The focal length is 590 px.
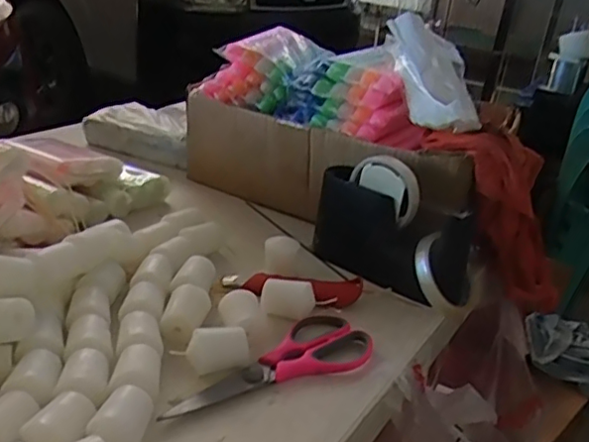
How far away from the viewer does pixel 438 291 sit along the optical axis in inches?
23.87

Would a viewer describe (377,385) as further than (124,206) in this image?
No

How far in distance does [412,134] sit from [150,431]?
0.481 m

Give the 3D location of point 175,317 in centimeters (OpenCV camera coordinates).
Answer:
(-10.8, 8.8, 53.7)

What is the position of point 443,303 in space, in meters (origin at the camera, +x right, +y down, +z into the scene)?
(0.153, 0.085, 0.608)

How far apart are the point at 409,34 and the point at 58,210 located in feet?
1.467

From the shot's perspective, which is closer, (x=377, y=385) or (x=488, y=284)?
(x=377, y=385)

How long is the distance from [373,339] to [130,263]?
0.893 ft

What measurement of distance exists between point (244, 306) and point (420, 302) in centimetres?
19.2

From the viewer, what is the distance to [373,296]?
0.646 metres

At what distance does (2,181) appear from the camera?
1.991ft

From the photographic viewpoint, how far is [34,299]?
520 millimetres

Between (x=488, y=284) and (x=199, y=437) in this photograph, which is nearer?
(x=199, y=437)

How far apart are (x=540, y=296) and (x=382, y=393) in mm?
308

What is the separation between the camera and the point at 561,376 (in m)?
1.055

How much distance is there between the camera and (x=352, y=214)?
68.4 cm

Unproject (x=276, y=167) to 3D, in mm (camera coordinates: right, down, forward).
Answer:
(-25, -72, 803)

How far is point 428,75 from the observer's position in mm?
670

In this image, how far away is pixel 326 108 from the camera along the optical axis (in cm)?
74.7

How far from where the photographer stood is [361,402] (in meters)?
0.496

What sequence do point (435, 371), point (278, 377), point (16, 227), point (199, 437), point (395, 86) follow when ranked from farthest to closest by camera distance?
point (435, 371) → point (395, 86) → point (16, 227) → point (278, 377) → point (199, 437)

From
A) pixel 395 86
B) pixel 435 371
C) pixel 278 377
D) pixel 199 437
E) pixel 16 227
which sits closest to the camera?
pixel 199 437

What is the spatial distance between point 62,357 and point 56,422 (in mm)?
95
